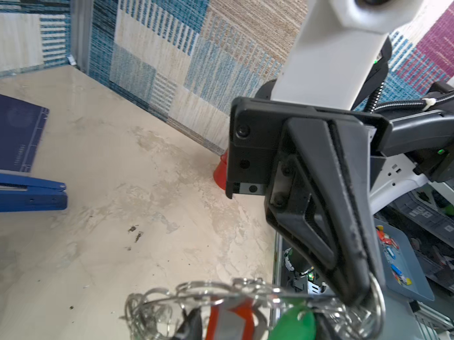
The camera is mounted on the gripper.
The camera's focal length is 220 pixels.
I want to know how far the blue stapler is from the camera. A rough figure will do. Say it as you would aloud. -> Thirty-three centimetres.
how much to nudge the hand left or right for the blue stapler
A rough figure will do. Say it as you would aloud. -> Thirty-five centimetres left.
